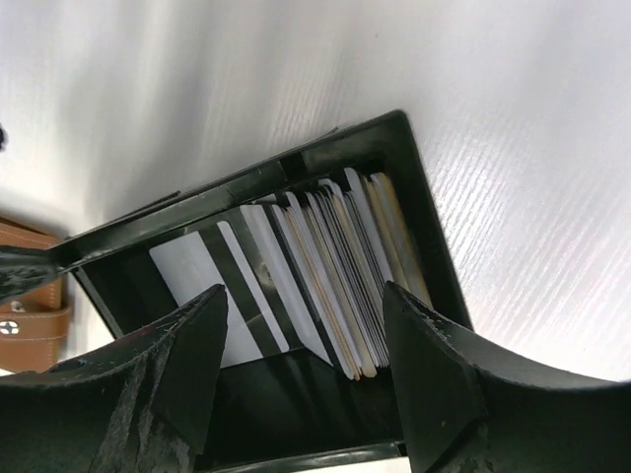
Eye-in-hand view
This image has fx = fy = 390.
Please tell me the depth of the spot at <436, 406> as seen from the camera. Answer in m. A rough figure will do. 0.09 m or so.
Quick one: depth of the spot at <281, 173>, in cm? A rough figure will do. Roughly 12 cm from the viewpoint.
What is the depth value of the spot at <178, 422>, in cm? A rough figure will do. Looks like 9 cm.
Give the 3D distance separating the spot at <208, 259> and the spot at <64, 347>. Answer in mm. I'd say 129 mm.
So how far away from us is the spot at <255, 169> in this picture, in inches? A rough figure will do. Its depth is about 5 in.
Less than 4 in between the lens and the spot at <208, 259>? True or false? false
